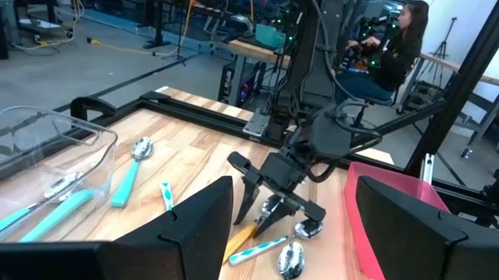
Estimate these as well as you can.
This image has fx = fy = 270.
To guide a person at the camera from the orange handle @ (244, 234) to the teal handle @ (121, 196), do I say go left or right? Answer: left
If every pixel's x is replaced by image width minus x, does the teal handle @ (121, 196) then sit to the left or right of the orange handle @ (244, 234)? Answer: right
